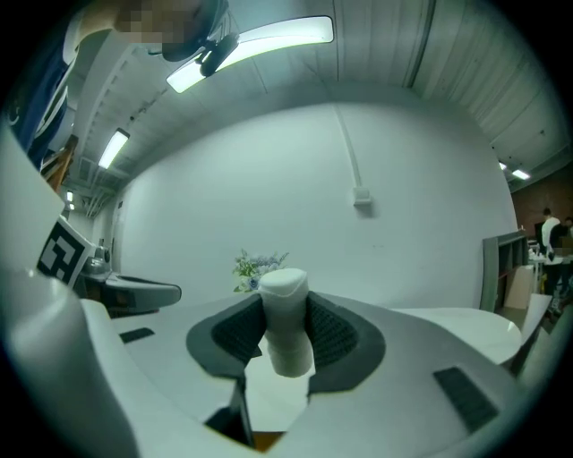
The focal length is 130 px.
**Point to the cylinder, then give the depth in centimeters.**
(286, 331), 8.8 centimetres

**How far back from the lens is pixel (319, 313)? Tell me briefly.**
7.6 centimetres, roughly.

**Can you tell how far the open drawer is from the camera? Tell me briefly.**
I'd need a view that shows the open drawer, and this one doesn't.

